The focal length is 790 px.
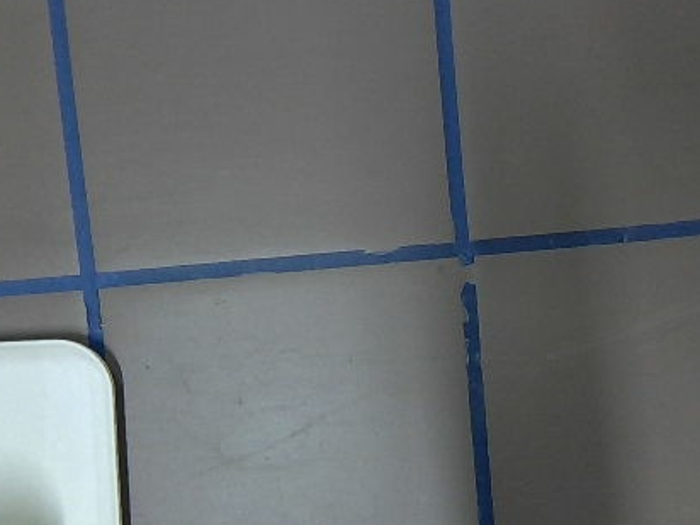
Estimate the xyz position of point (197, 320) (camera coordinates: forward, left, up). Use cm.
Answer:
(51.0, 9.7, -3.7)

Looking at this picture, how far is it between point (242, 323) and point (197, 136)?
122 mm

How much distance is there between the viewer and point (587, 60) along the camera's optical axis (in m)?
0.489

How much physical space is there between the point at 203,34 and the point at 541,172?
22.9 centimetres

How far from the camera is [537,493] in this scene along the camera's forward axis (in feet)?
1.650

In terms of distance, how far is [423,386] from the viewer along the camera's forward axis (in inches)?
19.85

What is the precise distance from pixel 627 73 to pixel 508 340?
18.3 centimetres

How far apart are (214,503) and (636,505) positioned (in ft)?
0.898

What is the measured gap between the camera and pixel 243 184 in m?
0.505

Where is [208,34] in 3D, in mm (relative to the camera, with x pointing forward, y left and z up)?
(501, 88, 143)

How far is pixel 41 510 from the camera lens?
520 mm

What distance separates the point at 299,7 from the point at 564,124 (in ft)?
0.595

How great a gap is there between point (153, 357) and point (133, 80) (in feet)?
0.578

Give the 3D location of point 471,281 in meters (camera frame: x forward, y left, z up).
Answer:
(0.499, -0.078, -0.012)

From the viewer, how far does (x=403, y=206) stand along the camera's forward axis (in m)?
0.499

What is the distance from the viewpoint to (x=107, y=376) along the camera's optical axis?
1.677 ft

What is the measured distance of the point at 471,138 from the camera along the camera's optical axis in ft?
1.624

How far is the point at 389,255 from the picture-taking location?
50.1 cm
